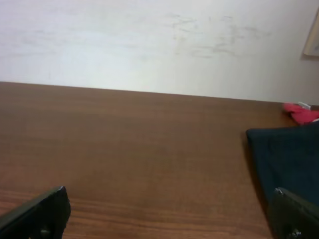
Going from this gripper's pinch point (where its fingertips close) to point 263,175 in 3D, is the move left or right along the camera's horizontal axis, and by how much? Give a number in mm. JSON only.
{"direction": "right", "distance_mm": 155}

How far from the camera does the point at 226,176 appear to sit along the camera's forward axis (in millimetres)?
347

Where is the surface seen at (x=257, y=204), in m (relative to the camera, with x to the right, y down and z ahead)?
(0.140, 0.121, 0.300)

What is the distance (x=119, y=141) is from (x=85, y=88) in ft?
0.933

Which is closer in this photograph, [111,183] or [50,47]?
[111,183]

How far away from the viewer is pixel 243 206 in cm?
29.6

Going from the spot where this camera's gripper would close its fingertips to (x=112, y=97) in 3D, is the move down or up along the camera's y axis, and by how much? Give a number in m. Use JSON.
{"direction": "up", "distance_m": 0.094}

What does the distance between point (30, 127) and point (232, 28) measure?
0.513m

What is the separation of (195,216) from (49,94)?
1.616 feet

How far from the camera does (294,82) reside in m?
0.585

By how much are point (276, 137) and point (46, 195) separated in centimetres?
42.1

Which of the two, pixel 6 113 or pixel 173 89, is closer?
pixel 6 113

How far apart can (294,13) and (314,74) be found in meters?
0.179

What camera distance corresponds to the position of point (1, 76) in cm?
63.5

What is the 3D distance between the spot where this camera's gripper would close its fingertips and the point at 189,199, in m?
0.226

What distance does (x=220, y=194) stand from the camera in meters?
0.313

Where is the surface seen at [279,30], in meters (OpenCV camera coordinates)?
(0.302, -0.223, 0.524)

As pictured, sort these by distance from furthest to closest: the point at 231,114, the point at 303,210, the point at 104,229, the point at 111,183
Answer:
1. the point at 231,114
2. the point at 111,183
3. the point at 104,229
4. the point at 303,210

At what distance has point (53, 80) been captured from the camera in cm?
63.1

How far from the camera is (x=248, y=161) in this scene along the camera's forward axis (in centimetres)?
38.1

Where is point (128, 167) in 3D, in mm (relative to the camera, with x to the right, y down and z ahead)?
(-50, 79, 355)

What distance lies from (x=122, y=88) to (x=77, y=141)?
25.9 centimetres

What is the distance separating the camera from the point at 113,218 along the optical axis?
274 mm

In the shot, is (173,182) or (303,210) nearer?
(303,210)

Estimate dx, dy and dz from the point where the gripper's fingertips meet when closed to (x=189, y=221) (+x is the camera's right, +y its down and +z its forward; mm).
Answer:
(35, 96, 179)

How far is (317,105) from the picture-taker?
0.613 meters

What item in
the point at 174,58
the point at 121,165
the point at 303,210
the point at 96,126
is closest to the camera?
the point at 303,210
